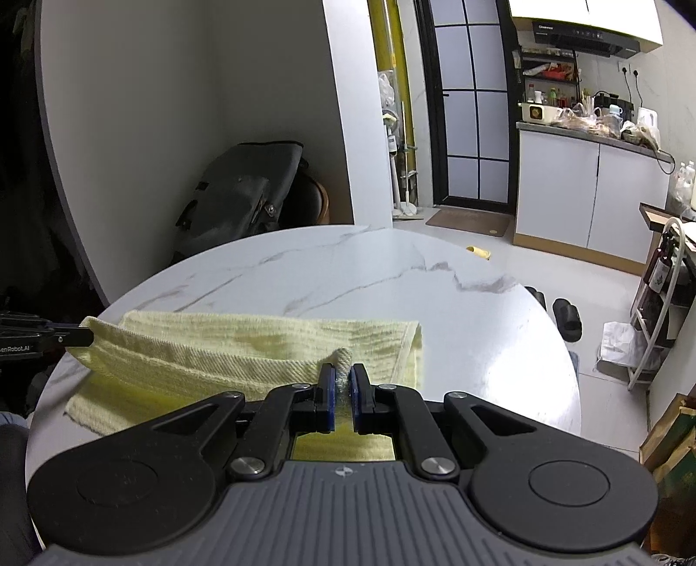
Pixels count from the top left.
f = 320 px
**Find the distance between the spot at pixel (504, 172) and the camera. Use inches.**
82.7 in

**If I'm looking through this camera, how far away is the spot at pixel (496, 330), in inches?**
10.4 in

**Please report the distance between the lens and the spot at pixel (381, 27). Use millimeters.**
1770 mm

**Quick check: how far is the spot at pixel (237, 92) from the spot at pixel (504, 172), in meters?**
2.008 m

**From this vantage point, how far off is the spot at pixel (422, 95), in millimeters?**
2068 mm

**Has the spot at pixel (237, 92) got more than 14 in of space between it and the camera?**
Yes

